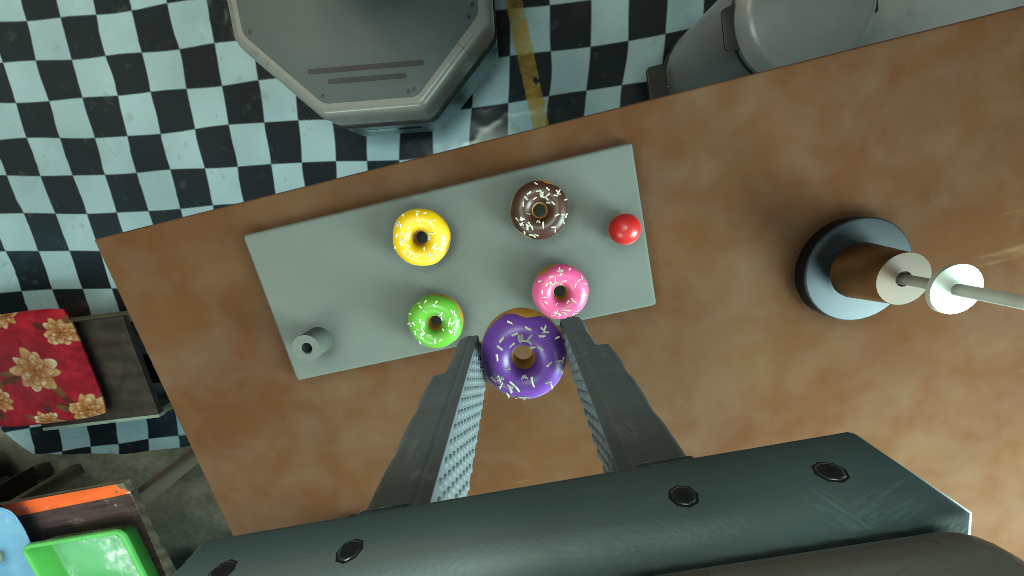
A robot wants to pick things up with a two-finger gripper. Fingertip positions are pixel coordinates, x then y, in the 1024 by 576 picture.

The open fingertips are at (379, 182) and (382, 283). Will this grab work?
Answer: No

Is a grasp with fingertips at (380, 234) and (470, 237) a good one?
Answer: Yes

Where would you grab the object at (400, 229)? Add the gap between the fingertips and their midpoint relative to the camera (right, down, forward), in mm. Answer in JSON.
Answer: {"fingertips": [[410, 196], [439, 273]], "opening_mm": 68, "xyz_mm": [-73, -44, 317]}

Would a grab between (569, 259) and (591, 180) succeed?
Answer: No

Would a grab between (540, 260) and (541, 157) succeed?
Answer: Yes

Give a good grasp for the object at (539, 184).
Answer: [[528, 249], [550, 169]]

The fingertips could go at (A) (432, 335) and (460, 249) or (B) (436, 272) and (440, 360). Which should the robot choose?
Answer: B

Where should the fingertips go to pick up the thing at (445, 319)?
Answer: [[405, 295], [470, 338]]

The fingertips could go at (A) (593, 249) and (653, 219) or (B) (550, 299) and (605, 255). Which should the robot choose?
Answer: A

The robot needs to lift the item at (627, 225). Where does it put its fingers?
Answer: [[612, 255], [628, 199]]

